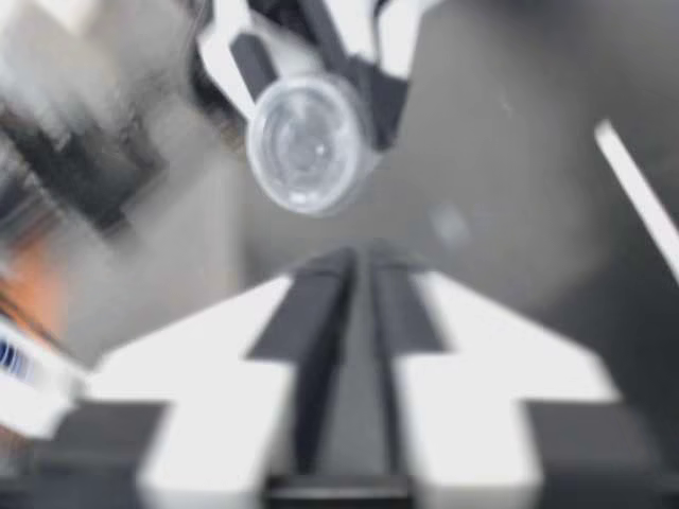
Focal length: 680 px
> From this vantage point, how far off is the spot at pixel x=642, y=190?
34.2 centimetres
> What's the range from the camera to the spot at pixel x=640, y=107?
37.0 centimetres
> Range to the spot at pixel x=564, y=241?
36.3 centimetres
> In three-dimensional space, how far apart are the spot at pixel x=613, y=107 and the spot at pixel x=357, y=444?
24.5 centimetres
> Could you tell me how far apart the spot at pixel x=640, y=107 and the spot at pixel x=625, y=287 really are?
11.3 centimetres
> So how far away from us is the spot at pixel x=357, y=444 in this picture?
39.9 centimetres
